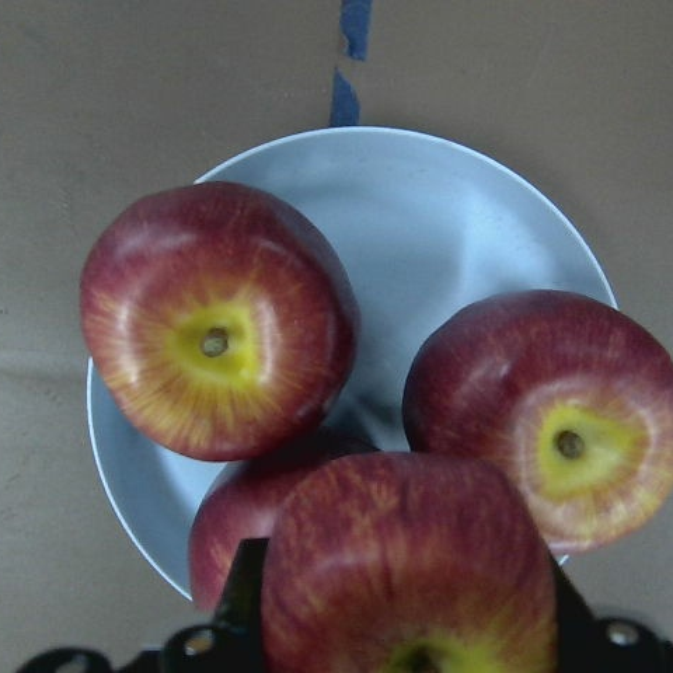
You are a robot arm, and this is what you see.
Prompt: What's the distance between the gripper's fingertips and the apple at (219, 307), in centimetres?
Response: Roughly 7.9 centimetres

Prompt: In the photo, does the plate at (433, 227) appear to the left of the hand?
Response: No

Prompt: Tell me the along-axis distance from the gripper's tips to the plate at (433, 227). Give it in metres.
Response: Roughly 0.073 metres

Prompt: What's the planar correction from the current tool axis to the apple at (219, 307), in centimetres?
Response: 4.3 centimetres left and 6.6 centimetres up

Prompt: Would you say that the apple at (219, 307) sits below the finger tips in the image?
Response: No

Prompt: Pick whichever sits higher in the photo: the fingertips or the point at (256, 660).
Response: The fingertips

